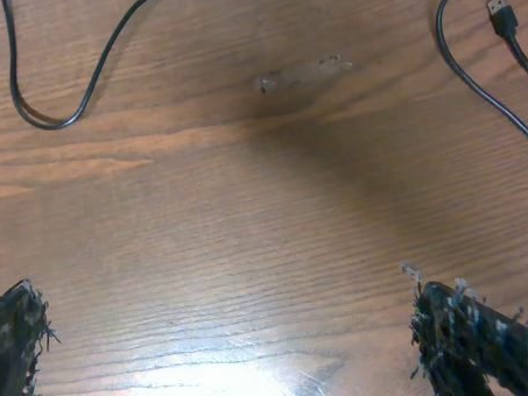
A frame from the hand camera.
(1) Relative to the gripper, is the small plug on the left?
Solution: No
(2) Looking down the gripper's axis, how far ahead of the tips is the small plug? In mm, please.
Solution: I'd say 254 mm.
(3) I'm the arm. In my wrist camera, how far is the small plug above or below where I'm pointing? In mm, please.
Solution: Go 65 mm up.
